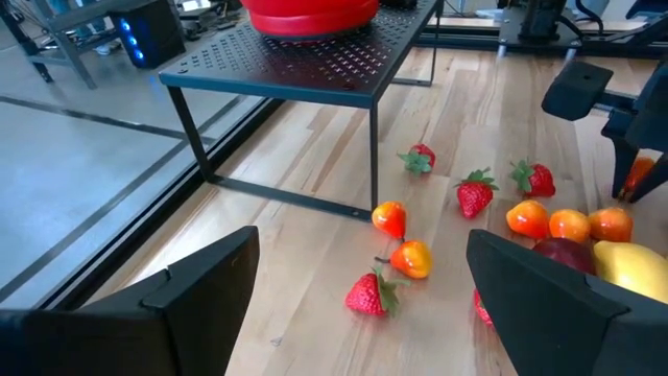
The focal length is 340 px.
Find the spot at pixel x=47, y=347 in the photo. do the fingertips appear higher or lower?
higher
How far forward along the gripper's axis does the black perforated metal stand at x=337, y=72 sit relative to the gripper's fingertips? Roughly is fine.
21 cm
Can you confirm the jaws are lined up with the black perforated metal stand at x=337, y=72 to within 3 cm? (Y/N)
N
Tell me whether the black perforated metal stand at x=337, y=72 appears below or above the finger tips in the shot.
above
